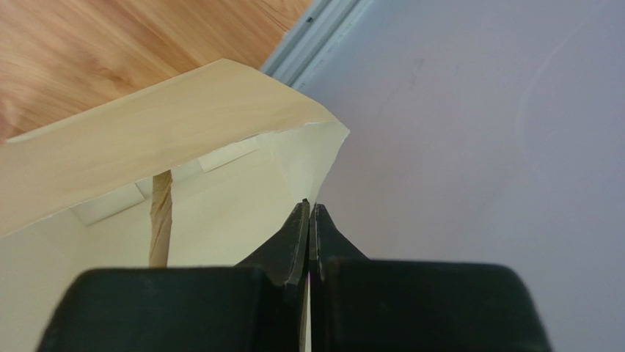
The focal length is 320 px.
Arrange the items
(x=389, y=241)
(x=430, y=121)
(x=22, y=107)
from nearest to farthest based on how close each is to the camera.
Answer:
(x=389, y=241)
(x=430, y=121)
(x=22, y=107)

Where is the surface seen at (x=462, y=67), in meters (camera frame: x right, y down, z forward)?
(0.118, -0.082, 0.241)

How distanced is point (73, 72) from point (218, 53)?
0.440 feet

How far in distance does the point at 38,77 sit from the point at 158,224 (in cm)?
16.9

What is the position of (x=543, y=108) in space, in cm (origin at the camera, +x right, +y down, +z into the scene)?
(13.6, -3.8, 18.2)

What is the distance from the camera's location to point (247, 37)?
1.109 feet

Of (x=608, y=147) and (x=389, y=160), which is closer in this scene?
(x=608, y=147)

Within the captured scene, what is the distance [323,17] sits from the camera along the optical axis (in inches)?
14.32

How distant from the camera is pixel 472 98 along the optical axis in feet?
0.723

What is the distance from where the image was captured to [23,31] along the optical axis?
26.5 centimetres

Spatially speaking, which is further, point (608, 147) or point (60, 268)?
point (60, 268)

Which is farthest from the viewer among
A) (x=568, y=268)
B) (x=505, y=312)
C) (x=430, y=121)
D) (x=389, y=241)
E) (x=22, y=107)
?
(x=22, y=107)

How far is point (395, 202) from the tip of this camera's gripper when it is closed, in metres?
0.096

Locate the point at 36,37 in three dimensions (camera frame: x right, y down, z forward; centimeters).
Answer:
(-23.4, -11.7, 27.0)

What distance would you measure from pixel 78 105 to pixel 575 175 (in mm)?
386

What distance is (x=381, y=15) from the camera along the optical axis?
36.3cm

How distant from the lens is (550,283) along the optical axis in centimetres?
13.9

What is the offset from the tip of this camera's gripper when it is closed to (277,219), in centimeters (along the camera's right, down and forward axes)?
(-2.7, 2.3, 13.2)

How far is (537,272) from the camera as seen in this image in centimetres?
14.5

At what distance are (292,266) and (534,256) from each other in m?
0.133

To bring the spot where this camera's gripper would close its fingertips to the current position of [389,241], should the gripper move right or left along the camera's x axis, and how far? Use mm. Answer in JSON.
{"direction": "right", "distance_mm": 54}

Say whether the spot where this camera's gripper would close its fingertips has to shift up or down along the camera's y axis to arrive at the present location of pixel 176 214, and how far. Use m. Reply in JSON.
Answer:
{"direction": "down", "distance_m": 0.023}

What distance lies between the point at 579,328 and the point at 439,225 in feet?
0.256

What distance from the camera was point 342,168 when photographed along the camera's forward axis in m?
0.279

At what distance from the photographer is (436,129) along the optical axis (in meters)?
0.230

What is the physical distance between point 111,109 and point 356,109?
9.04 inches

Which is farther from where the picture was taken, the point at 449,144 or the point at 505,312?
the point at 449,144
